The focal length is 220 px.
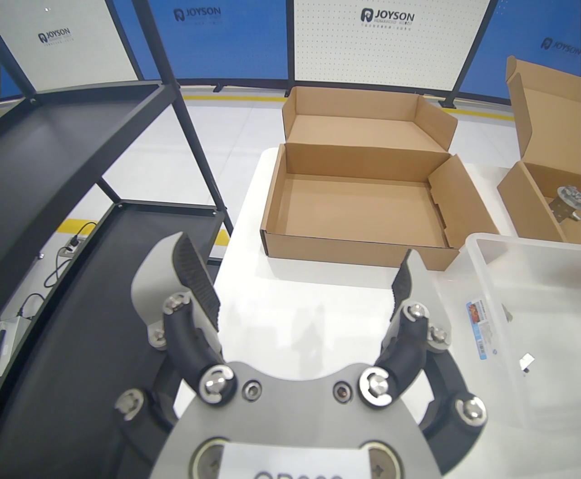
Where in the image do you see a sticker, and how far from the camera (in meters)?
[481, 326], 0.215 meters

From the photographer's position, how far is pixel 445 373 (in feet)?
0.238

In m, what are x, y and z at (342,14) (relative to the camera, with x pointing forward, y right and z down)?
(1.407, 0.397, -1.579)

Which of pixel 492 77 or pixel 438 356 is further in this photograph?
pixel 492 77

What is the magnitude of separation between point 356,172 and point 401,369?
1.387ft

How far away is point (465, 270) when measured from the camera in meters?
0.249

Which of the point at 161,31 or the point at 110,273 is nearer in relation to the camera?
the point at 110,273

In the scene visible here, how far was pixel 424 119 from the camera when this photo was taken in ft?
1.587

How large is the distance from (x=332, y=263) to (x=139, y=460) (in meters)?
0.301

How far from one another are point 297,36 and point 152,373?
2.149 meters

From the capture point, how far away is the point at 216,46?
163.4 centimetres

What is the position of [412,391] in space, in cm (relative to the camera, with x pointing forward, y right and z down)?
(24.0, 14.6, 17.4)

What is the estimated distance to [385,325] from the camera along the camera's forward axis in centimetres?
28.3

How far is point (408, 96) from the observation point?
1.693 ft

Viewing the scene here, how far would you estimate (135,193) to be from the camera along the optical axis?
1275mm

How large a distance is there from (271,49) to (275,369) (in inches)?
84.60

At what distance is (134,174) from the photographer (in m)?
1.365

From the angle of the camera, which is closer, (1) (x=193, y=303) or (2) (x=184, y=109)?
(1) (x=193, y=303)
